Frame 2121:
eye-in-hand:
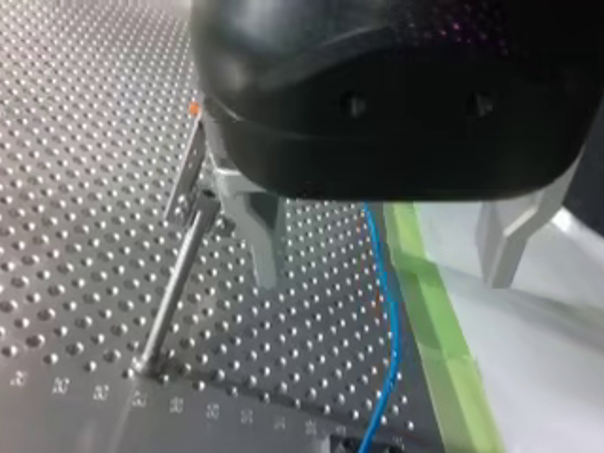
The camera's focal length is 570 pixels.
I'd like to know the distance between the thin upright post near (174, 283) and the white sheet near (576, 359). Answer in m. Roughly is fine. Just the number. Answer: 0.40
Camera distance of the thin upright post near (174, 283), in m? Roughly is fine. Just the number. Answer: 0.30
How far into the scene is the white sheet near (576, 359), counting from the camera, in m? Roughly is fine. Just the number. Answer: 0.51
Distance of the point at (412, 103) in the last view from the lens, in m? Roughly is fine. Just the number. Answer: 0.08
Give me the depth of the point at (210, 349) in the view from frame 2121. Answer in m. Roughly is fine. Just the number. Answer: 0.36
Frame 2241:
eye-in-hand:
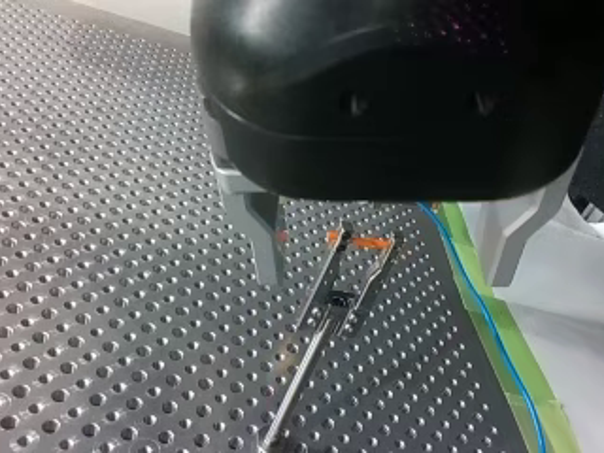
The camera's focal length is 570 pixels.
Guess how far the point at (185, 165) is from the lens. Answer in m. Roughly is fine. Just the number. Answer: 0.56
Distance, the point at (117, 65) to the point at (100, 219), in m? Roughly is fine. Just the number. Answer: 0.29
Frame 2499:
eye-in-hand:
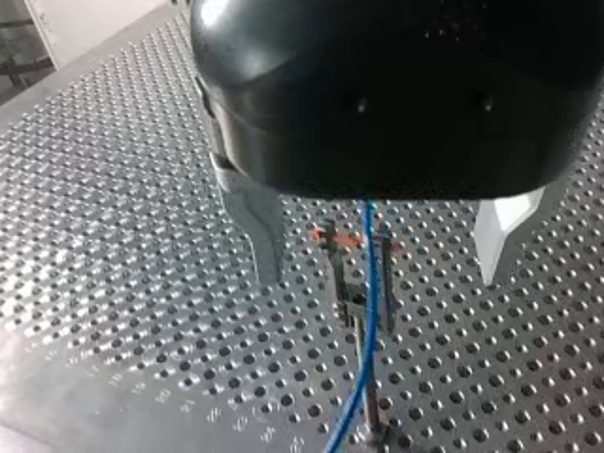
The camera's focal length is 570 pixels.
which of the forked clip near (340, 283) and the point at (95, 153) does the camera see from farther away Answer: point at (95, 153)
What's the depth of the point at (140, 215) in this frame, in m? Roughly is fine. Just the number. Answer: 0.54
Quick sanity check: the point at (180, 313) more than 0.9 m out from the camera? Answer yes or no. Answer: No.
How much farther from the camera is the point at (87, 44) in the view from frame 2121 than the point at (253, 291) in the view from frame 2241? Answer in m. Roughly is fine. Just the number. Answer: 0.17
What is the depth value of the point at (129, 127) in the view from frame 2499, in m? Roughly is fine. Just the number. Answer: 0.66
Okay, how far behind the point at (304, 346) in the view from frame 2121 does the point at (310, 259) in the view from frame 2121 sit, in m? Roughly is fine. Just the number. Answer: 0.08
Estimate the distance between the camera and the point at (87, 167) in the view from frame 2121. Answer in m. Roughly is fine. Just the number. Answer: 0.46
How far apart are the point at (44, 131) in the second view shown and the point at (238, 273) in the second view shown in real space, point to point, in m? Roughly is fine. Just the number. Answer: 0.23
